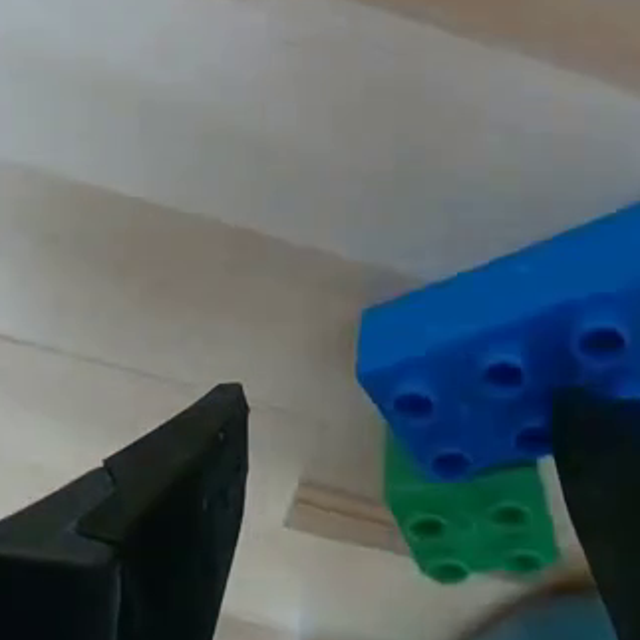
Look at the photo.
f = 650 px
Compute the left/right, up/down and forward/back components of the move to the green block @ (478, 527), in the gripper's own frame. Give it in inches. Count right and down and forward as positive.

(0.7, 1.2, 0.3)

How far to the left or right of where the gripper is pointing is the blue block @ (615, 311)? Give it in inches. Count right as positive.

1.2

